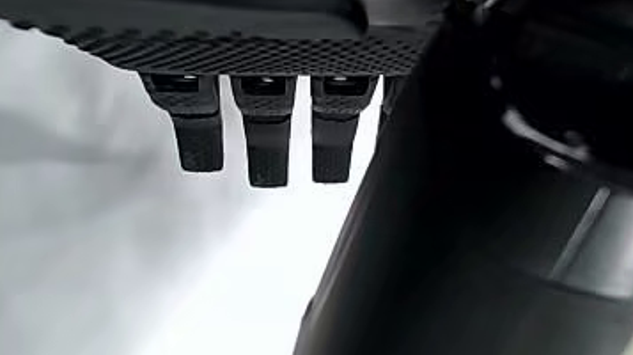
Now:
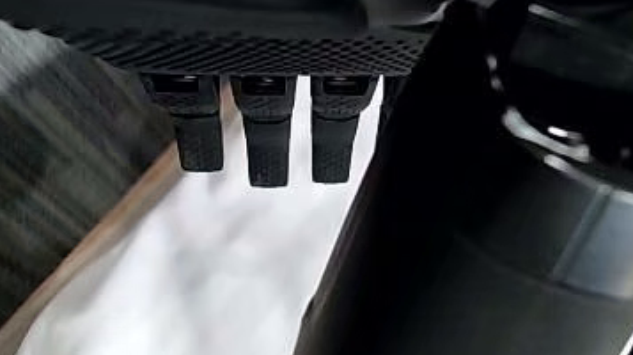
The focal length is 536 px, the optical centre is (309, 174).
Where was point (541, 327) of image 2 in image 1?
on the gripper
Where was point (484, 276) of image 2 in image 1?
on the gripper
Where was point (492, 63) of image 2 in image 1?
on the gripper
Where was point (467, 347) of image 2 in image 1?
on the gripper
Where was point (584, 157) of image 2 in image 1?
on the gripper
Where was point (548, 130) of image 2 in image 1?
on the gripper
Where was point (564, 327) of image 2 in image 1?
on the gripper
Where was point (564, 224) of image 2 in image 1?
on the gripper
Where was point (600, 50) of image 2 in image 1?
on the gripper
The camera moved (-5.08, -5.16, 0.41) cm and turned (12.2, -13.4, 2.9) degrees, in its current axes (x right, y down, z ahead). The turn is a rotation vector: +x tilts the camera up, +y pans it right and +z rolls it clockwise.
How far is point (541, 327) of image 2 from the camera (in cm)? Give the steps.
In image 1: it moves with the camera, so can't triangulate
Estimated depth ≈ 5.4 cm
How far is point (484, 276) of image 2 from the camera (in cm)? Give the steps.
In image 1: it moves with the camera, so can't triangulate
Estimated depth ≈ 5.3 cm
